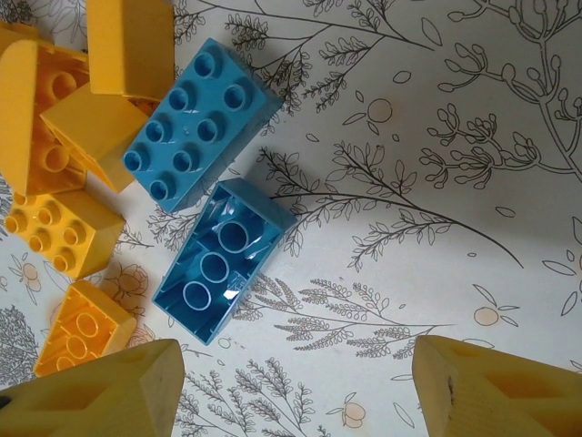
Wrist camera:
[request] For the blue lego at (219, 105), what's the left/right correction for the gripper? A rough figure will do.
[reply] 28 millimeters left
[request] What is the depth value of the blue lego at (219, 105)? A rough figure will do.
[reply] 130 millimeters
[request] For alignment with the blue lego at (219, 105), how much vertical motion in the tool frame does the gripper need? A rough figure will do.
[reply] 54 millimeters up
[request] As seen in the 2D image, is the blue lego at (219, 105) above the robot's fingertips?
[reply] yes
